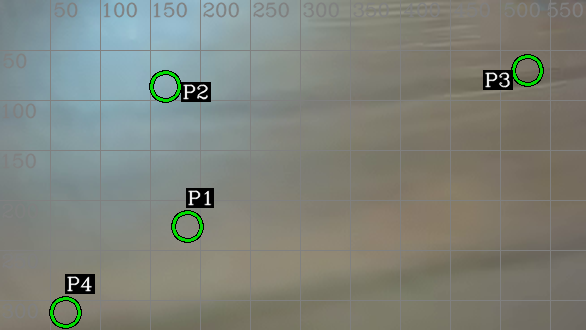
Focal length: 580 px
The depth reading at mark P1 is 43.8cm.
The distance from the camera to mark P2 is 40.5cm.
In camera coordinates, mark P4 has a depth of 42.8cm.
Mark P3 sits 49.0cm from the camera.
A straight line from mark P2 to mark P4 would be 18.8cm long.
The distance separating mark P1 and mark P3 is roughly 30.4cm.
